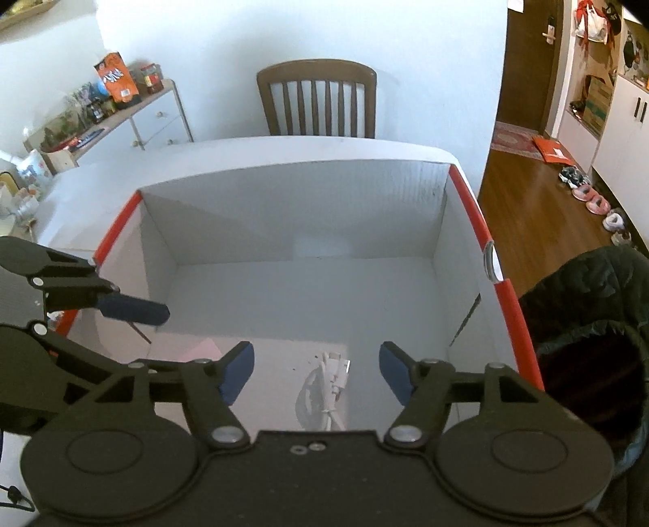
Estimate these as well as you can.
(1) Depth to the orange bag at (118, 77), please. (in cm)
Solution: 78.8 cm
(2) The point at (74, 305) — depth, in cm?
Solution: 14.4 cm
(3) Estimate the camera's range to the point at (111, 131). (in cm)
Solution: 76.0 cm
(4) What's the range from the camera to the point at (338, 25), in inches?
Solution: 29.9 in
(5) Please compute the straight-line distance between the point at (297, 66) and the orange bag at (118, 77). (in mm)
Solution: 712 mm
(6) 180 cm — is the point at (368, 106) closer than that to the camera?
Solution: yes
